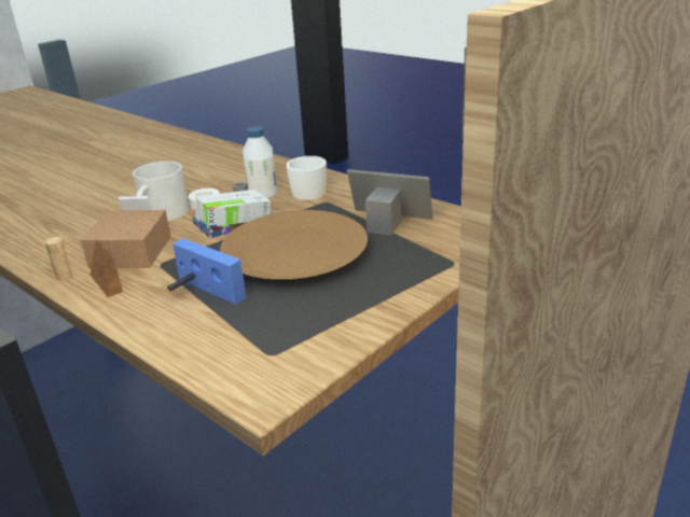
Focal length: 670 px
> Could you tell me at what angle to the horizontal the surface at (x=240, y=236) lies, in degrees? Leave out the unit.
25
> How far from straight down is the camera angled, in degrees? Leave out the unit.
61
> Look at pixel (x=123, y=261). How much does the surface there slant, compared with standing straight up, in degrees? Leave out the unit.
0
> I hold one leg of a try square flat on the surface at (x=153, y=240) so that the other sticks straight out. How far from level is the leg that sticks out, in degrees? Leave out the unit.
0
